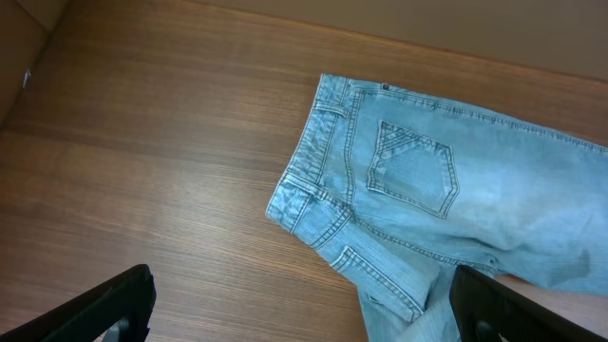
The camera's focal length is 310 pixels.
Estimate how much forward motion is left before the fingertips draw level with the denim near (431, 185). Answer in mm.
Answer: about 303 mm
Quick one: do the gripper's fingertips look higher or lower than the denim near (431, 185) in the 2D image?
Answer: lower
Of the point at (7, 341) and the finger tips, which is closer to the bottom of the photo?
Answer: the point at (7, 341)
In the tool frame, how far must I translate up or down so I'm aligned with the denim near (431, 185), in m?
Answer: 0.132 m down
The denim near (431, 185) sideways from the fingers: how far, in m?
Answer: 0.175 m right
